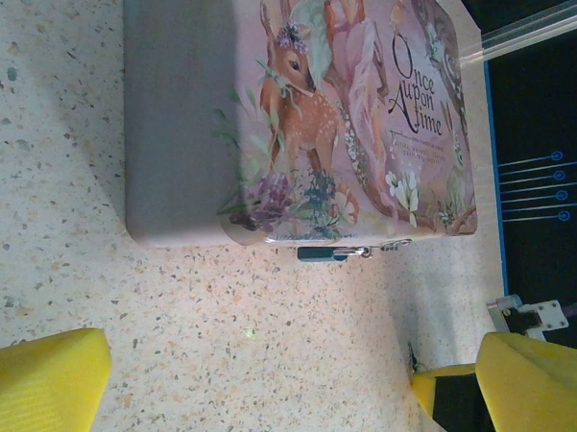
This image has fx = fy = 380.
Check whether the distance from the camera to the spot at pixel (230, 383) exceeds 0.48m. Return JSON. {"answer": false}
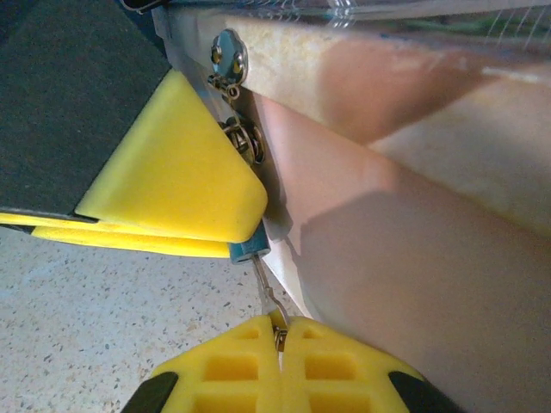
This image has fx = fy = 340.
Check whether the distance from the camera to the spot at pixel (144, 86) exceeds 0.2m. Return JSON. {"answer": false}
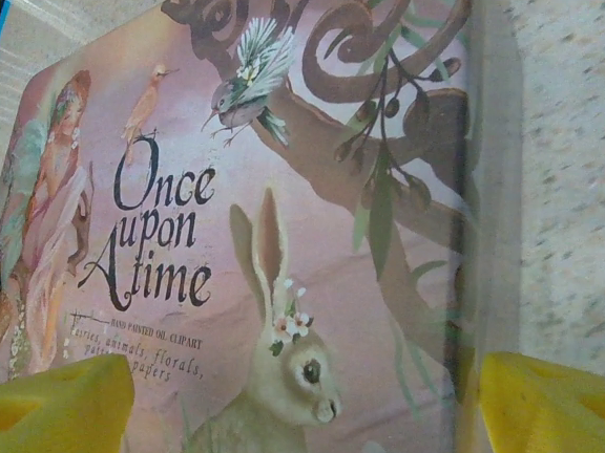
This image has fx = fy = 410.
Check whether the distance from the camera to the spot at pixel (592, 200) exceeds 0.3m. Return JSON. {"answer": false}
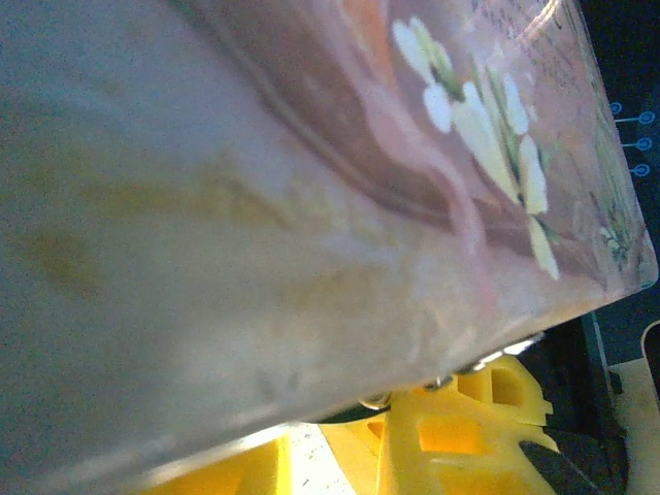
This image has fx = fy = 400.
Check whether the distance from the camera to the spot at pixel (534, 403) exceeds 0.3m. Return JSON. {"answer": false}
